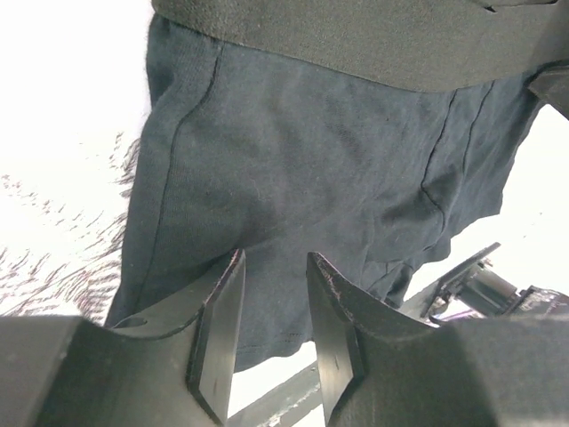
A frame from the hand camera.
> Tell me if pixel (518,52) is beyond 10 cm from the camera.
Yes
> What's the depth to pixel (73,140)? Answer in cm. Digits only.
8.6
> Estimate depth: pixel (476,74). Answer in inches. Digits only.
7.5
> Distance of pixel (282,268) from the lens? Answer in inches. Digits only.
6.8
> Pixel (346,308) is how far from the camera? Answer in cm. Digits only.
8.5
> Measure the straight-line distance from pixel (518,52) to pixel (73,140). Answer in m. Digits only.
0.248
